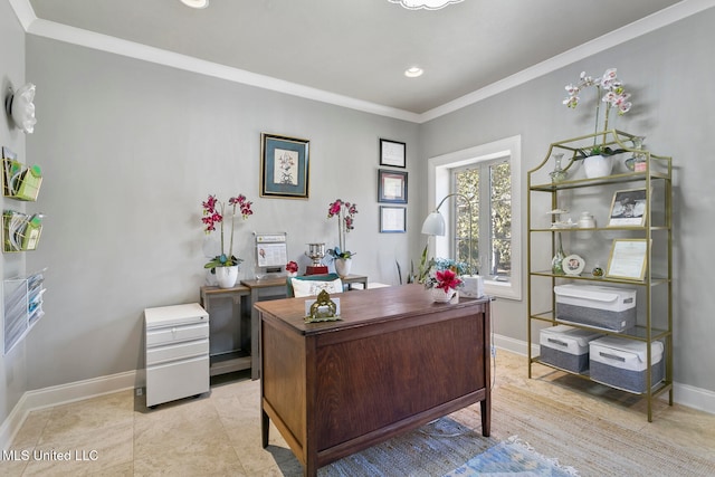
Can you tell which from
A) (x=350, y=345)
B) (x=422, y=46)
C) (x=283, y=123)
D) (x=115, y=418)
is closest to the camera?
(x=350, y=345)

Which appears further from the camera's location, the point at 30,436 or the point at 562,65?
the point at 562,65

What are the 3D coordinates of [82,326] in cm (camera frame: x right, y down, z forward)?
(-208, 67, 263)

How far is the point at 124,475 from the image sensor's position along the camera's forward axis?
69.4 inches

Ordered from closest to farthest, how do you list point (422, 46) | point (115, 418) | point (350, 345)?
point (350, 345) → point (115, 418) → point (422, 46)

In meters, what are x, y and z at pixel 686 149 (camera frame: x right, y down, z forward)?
(2.26, -0.61, 2.40)

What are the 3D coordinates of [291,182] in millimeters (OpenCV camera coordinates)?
(-673, -565, 3535)

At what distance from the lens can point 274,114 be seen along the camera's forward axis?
136 inches

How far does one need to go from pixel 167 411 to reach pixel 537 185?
3.31 metres

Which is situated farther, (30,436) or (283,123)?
(283,123)

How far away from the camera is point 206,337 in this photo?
2617mm

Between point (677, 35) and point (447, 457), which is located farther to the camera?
point (677, 35)

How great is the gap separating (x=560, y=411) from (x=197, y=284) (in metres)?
2.97

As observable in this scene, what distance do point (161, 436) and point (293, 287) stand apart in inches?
47.0

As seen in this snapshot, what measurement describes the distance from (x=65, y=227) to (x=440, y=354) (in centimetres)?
277

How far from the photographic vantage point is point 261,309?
1.89 m

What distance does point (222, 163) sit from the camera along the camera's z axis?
3180 mm

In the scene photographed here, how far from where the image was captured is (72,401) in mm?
2559

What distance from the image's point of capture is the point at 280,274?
3.43m

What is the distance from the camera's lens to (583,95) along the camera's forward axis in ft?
9.57

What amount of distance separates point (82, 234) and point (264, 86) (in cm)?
200

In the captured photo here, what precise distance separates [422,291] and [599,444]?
130cm

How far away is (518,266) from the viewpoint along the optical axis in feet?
11.1
